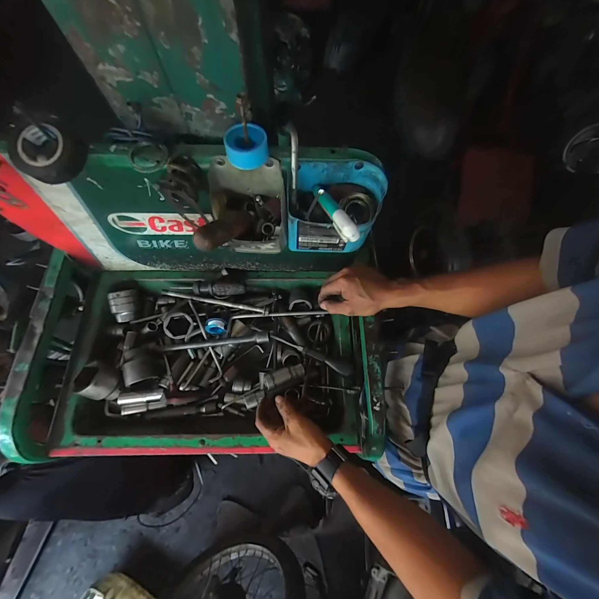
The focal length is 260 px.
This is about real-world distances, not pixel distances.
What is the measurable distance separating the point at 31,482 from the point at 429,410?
980 millimetres

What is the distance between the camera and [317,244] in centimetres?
35.5

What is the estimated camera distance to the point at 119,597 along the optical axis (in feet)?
3.31

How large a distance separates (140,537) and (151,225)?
1.48 meters

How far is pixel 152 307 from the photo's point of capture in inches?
23.60

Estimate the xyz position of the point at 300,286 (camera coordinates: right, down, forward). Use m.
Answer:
(0.001, -0.029, 0.598)

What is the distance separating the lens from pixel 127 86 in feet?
0.86

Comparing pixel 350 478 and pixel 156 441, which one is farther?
pixel 156 441

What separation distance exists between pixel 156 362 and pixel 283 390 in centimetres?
27.3

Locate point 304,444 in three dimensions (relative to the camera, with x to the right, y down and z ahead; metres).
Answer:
(0.007, 0.217, 0.393)

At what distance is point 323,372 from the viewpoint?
0.55 metres

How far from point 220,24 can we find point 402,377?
0.49 meters

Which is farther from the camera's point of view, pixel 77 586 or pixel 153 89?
pixel 77 586

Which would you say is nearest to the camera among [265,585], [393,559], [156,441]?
[393,559]

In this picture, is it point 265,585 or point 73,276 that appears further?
point 265,585

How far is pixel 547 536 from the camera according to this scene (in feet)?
0.61

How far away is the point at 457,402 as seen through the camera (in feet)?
1.10

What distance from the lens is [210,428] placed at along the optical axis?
0.50 metres

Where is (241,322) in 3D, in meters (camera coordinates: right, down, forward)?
(-0.124, 0.049, 0.559)

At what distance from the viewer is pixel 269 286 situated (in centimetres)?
59.7

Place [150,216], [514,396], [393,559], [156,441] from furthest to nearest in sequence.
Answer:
[156,441]
[150,216]
[393,559]
[514,396]

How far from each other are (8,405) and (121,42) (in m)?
0.53

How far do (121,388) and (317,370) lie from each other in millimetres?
386
